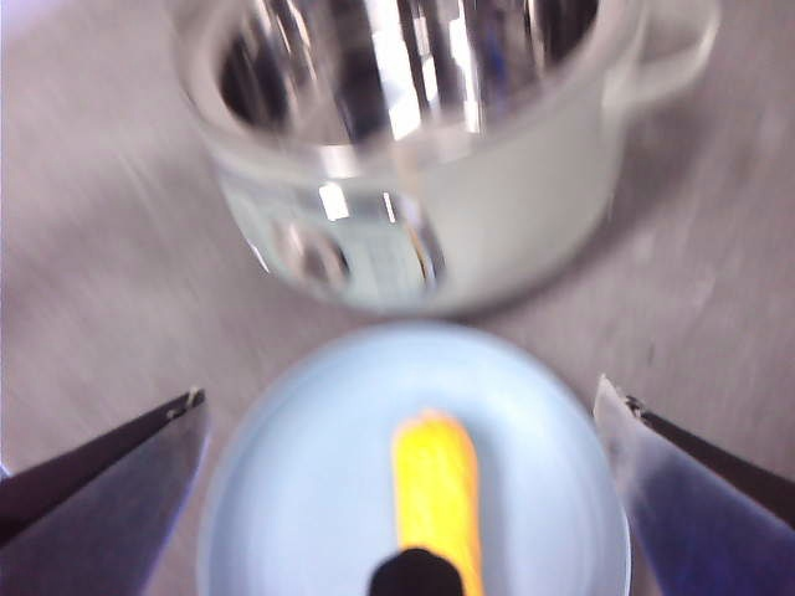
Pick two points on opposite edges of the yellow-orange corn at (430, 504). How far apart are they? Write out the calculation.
Physical span ≈ 3.7 cm
Opposite edges: (396, 506), (477, 503)
Apparent span = sqrt((477 - 396)^2 + (506 - 503)^2) = 81 px
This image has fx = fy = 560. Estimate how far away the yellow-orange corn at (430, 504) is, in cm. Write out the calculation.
Depth = focal length * physical span / apparent span = 560 * 3.7 / 81 = 25.6 cm
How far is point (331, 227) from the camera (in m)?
0.262
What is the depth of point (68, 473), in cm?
8.5
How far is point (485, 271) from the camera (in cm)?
29.2
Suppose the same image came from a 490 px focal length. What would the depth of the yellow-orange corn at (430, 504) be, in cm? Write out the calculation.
Depth = focal length * physical span / apparent span = 490 * 3.7 / 81 = 22.4 cm
